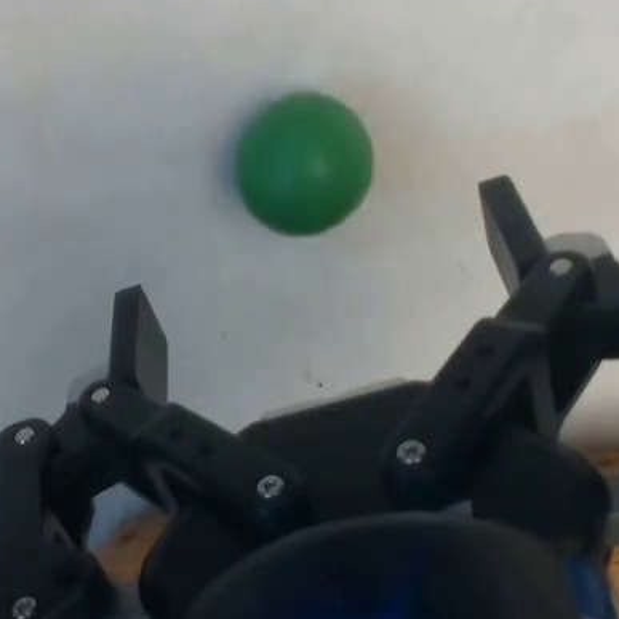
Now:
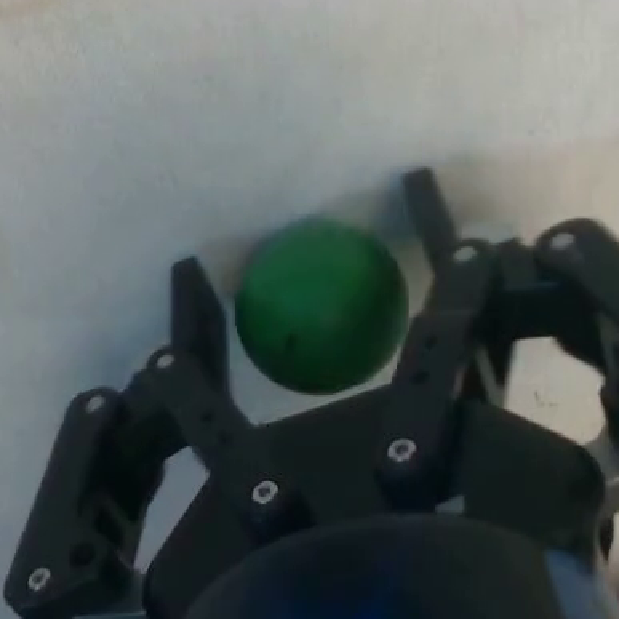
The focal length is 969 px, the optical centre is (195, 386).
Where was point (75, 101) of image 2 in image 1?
out of view
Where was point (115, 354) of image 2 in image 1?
[125, 210]
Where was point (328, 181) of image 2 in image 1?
[319, 66]
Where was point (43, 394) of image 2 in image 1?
[58, 244]
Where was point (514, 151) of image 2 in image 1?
[465, 53]
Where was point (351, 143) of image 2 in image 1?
[340, 34]
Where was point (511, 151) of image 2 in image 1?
[463, 53]
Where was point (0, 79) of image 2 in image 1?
out of view
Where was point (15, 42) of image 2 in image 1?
out of view
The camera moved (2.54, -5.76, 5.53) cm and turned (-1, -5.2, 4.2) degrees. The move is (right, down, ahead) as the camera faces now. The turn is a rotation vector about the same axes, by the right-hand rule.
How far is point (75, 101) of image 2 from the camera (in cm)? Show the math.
Same point in image 1: out of view, so can't triangulate
Depth: about 23.6 cm
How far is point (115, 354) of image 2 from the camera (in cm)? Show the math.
Same point in image 1: (125, 210)
Lens distortion: small
Corrected for the turn = (125, 210) rotated by (1, 5.2, -4.2) degrees = (200, 195)
Disparity in y = 195 - 354 = -159 px
Pixels from centre = 195 - 386 = -191 px
Depth = (focal length * move down - pixels from centre * move ahead) / disparity = (969 * (-5.76) - (-191) * 5.53) / (-159) = (-5581.44 - (-1056.23)) / (-159) = -4525.21 / (-159) = 28.5 cm
